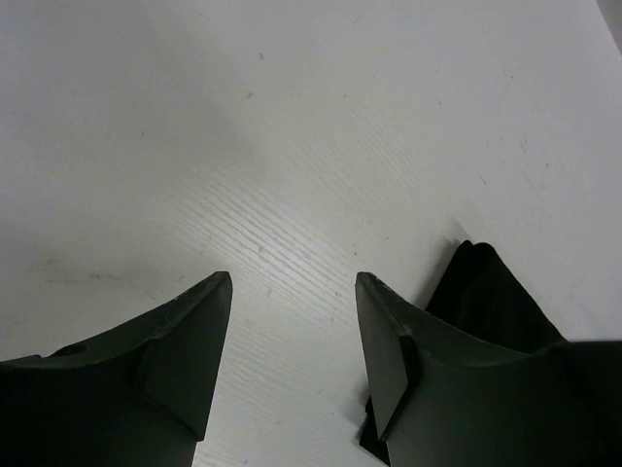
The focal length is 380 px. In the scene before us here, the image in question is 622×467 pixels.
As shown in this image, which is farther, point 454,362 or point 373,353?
point 373,353

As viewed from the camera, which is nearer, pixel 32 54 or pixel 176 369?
pixel 176 369

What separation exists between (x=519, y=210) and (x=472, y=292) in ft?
0.318

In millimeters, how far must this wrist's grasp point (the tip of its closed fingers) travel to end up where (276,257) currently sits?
74

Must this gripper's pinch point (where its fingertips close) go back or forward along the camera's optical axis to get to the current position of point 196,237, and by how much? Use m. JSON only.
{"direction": "forward", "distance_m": 0.050}

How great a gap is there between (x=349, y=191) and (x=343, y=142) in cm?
3.1

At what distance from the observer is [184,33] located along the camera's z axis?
194 mm

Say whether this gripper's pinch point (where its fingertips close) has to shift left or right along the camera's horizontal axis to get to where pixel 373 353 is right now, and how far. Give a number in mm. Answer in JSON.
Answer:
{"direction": "right", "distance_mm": 26}

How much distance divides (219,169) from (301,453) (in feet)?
0.589

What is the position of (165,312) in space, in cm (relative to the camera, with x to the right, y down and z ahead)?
(-3.7, 2.0, 10.0)

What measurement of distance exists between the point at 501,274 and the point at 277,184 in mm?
214

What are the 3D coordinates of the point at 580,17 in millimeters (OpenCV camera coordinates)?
(280, -224, 380)

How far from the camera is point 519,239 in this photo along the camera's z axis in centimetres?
33.9

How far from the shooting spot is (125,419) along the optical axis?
0.066 meters

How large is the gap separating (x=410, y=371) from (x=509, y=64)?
34.5 centimetres

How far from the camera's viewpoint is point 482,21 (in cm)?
30.7

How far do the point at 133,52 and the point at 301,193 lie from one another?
0.113 metres

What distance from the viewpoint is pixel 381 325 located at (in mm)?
102

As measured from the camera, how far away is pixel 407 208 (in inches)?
10.69

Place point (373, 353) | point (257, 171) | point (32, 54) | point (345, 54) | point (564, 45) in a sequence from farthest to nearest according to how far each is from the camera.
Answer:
point (564, 45)
point (345, 54)
point (257, 171)
point (32, 54)
point (373, 353)

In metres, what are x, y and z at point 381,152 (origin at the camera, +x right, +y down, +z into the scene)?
(0.053, -0.059, 0.259)

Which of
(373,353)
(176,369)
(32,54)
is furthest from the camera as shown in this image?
(32,54)

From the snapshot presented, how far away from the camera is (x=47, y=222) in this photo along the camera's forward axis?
6.59 inches

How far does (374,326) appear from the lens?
0.112m

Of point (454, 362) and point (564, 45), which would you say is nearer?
point (454, 362)

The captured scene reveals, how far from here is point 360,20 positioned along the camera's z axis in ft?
0.811

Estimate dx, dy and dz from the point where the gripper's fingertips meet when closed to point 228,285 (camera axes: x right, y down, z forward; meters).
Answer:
(-0.026, 0.002, 0.006)
